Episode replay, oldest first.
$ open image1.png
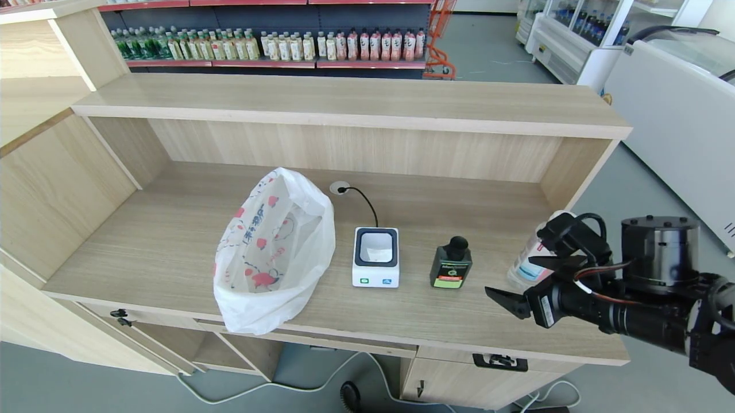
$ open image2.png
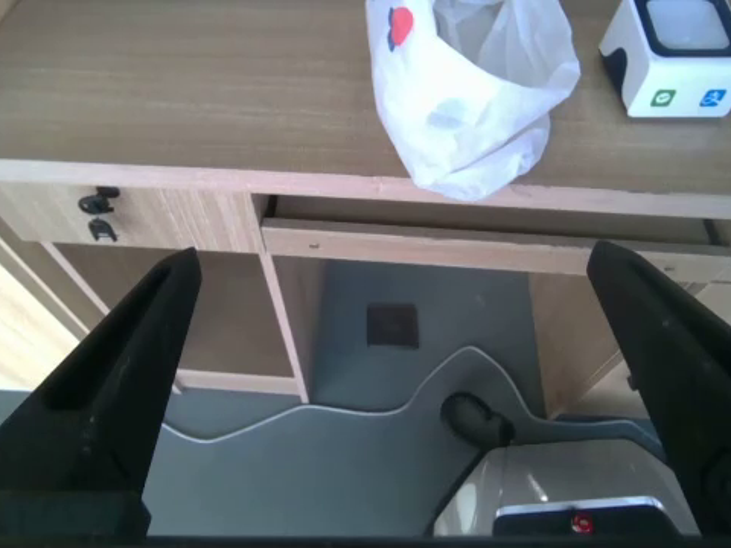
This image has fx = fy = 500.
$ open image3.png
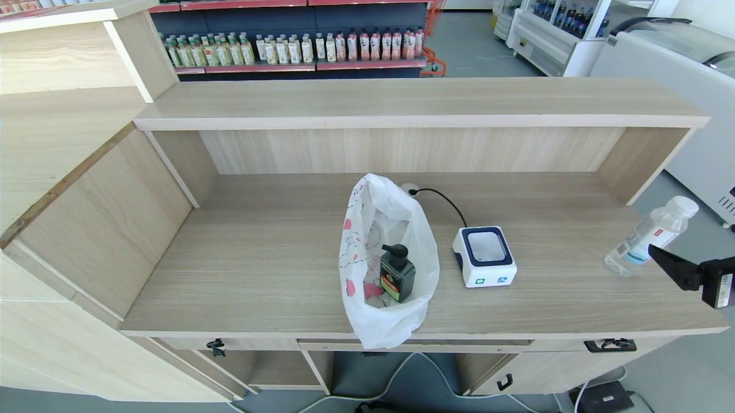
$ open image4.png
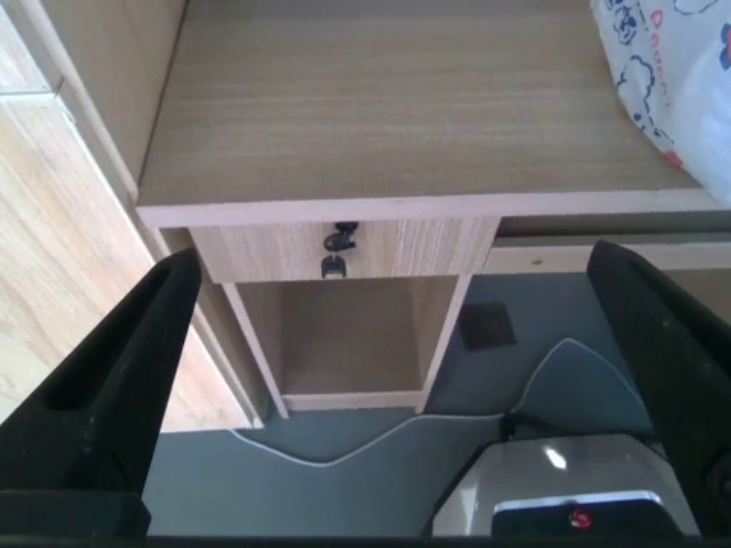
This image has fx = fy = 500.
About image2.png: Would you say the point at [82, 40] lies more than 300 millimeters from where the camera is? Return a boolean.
true
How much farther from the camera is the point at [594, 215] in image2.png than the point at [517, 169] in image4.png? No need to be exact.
89 millimeters
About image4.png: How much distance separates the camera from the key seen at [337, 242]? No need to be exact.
461 millimeters
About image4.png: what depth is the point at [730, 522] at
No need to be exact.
85 millimeters
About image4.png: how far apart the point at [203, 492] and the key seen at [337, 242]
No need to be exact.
730 millimeters
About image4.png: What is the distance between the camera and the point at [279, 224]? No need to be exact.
470 millimeters
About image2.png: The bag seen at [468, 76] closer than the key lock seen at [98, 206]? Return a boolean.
true
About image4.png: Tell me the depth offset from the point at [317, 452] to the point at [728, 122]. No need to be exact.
-619 millimeters
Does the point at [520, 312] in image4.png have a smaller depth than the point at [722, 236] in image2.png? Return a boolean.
false
